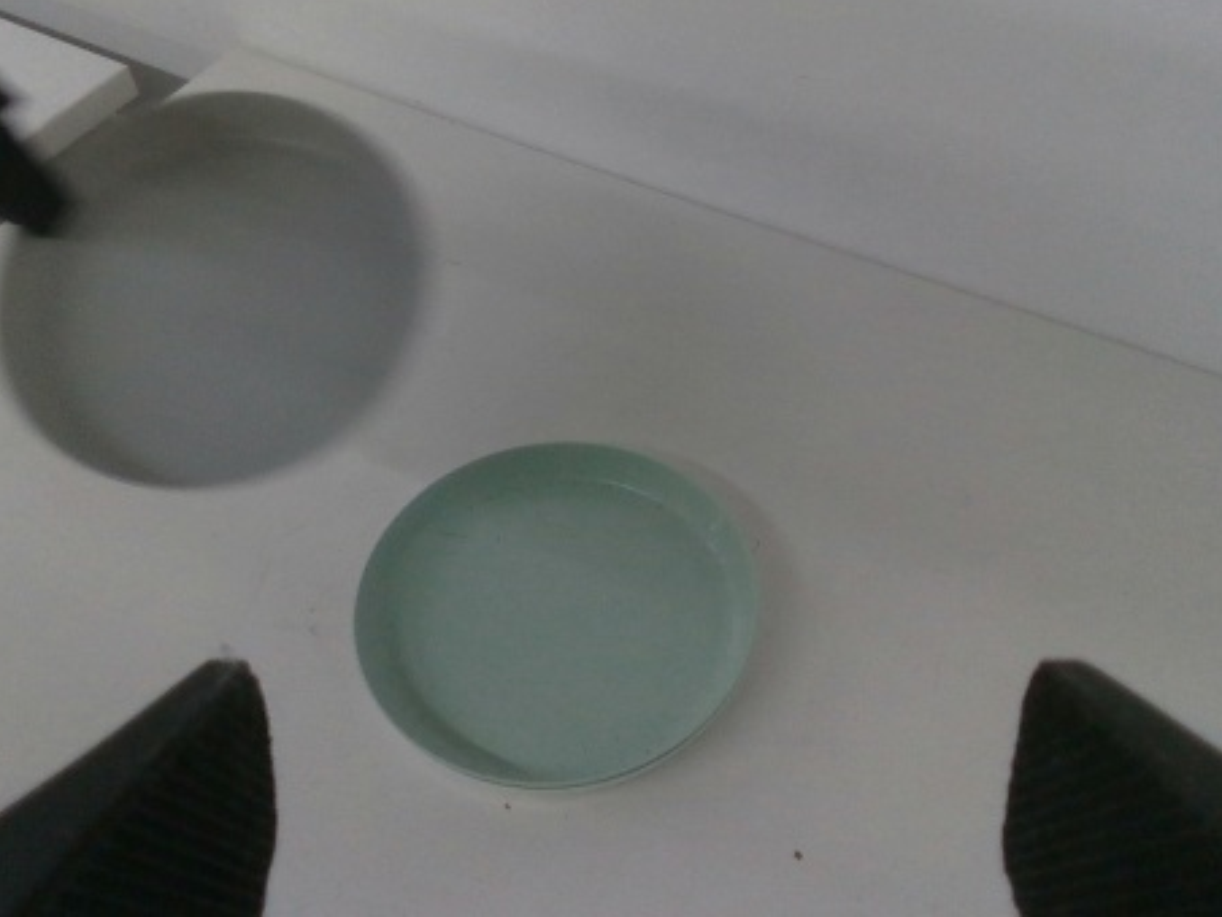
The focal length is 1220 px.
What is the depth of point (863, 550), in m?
0.592
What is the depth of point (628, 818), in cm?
51.3
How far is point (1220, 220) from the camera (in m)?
0.579
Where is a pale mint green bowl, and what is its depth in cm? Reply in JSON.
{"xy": [555, 609], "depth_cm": 57.7}
